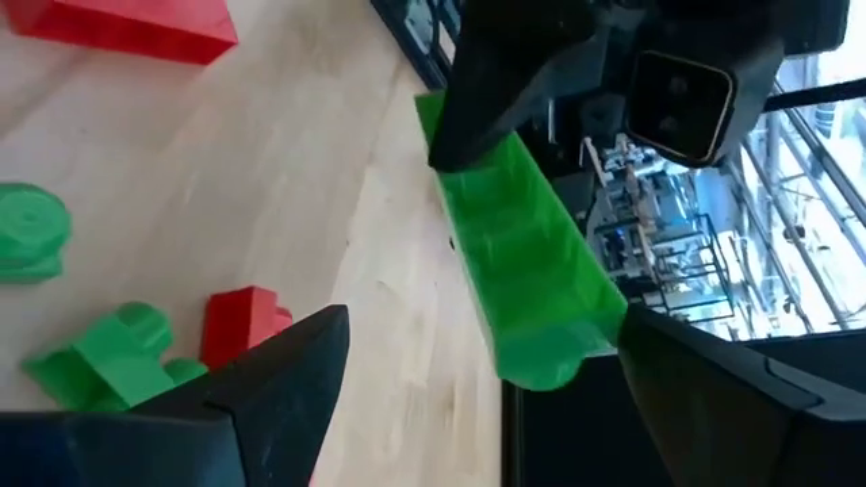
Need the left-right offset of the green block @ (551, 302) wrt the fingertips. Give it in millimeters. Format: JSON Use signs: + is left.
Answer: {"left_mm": -17}
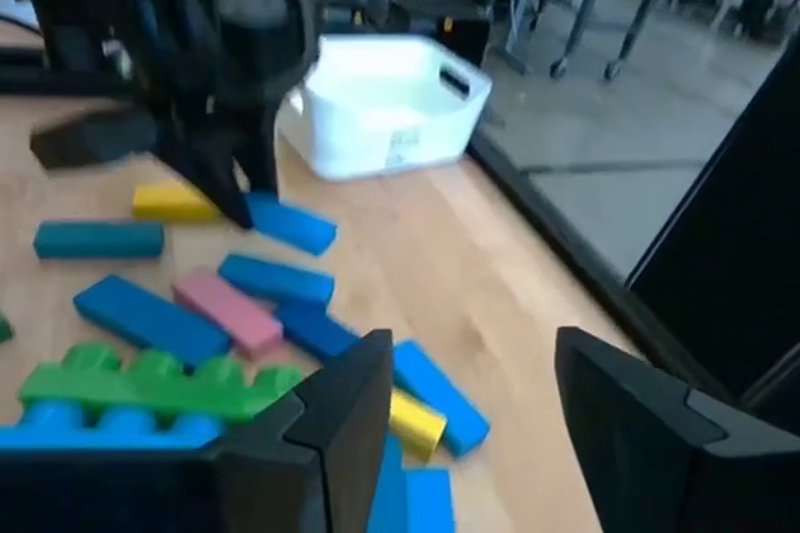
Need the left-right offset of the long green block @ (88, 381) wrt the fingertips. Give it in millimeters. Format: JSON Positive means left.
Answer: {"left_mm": 171}
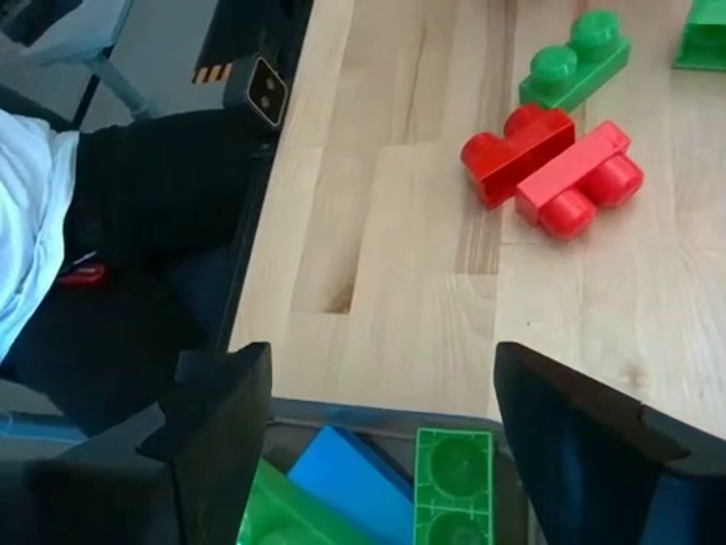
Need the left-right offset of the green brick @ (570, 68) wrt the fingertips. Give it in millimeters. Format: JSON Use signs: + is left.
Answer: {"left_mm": -128}
